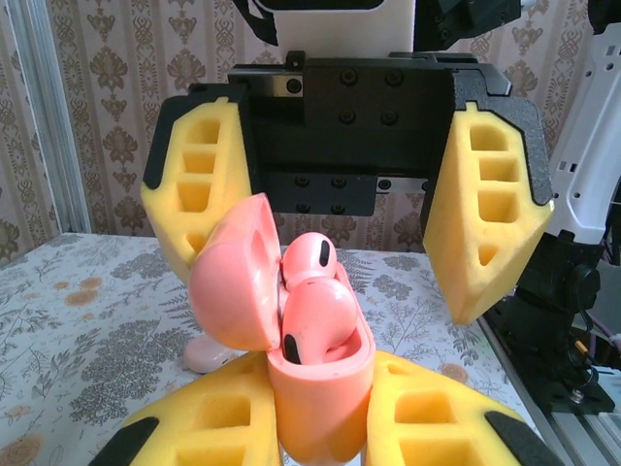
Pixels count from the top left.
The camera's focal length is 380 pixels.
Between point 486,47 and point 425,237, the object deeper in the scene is point 486,47.
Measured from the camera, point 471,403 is 0.064 meters away.
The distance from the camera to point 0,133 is 0.610 meters.
